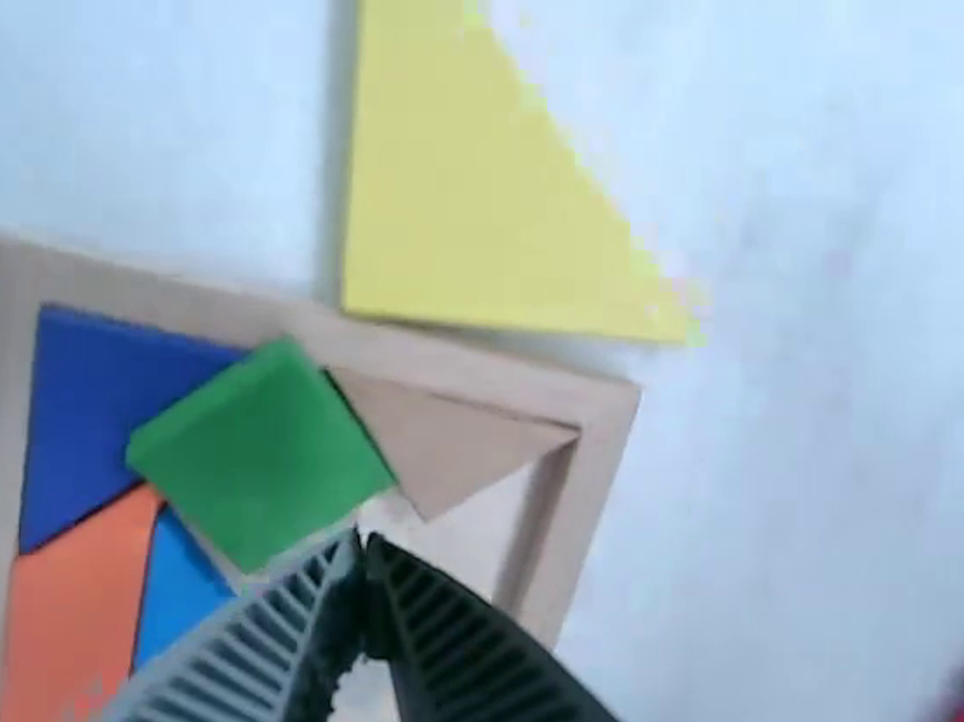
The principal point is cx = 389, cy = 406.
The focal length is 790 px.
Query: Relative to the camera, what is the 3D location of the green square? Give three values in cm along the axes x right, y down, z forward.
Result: -2.3, 0.9, 14.1
